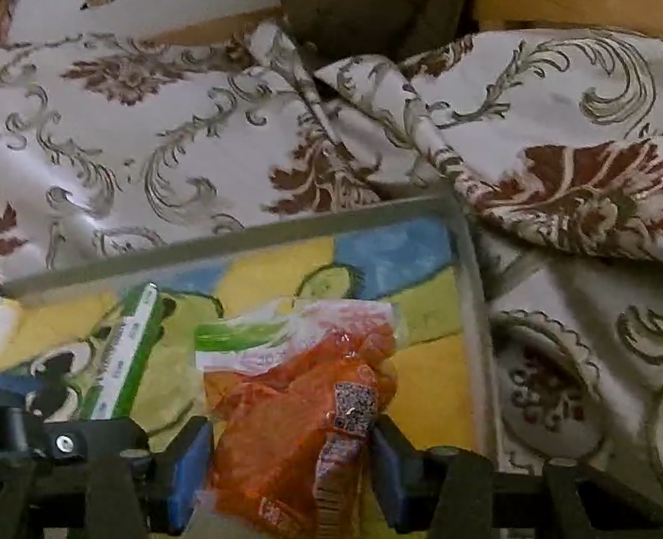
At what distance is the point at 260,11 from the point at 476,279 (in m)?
0.816

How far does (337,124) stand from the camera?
491mm

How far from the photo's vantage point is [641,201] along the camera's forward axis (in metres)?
0.164

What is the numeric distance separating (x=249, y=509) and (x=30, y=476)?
0.189 ft

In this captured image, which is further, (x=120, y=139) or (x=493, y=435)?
(x=120, y=139)

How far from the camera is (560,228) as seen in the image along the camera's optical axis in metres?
0.213

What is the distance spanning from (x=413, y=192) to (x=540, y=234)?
139 mm

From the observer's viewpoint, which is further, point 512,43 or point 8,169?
point 8,169

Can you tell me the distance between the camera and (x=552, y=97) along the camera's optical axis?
0.999ft

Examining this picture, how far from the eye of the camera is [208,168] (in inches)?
18.19

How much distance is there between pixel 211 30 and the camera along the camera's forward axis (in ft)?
2.885

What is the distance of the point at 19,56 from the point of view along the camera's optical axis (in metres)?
0.580

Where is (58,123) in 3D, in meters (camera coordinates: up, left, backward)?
(0.152, 0.274, -0.497)

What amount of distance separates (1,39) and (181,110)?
614 mm

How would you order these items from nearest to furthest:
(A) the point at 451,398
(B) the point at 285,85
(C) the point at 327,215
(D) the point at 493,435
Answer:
(D) the point at 493,435 → (A) the point at 451,398 → (C) the point at 327,215 → (B) the point at 285,85

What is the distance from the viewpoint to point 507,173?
27.5 centimetres

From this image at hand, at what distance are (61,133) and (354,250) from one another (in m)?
0.349

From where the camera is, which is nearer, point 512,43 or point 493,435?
point 493,435

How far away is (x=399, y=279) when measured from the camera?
292mm

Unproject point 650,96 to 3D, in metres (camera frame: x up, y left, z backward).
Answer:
(0.096, -0.176, -0.255)

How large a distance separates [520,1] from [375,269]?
11.54 inches

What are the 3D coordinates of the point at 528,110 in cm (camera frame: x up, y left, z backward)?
(9.9, -12.3, -31.8)

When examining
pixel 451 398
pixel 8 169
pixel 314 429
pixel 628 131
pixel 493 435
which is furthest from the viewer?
pixel 8 169
